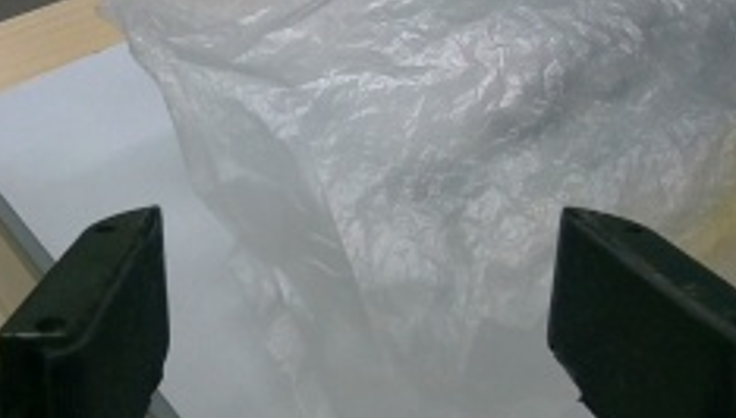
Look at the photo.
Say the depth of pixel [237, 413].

Approx. 23.7 centimeters

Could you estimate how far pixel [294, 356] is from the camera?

Approx. 24.9 centimeters

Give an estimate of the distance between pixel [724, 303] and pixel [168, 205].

Approx. 25.6 centimeters

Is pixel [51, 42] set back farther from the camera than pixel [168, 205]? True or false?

True

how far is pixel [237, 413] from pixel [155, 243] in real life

Approx. 15.8 centimeters

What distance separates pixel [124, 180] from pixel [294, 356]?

Approx. 12.3 centimeters

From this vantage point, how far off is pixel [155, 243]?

Approx. 9.4 centimeters

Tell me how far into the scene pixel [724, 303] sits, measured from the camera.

Approx. 7.7 centimeters

